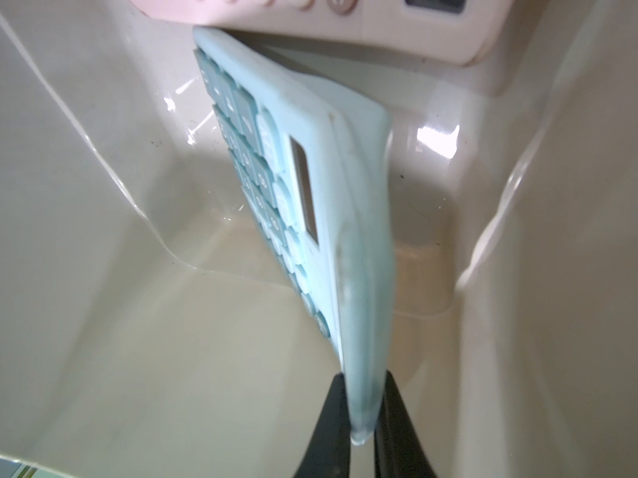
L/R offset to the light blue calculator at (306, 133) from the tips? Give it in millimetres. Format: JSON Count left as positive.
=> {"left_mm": 13}
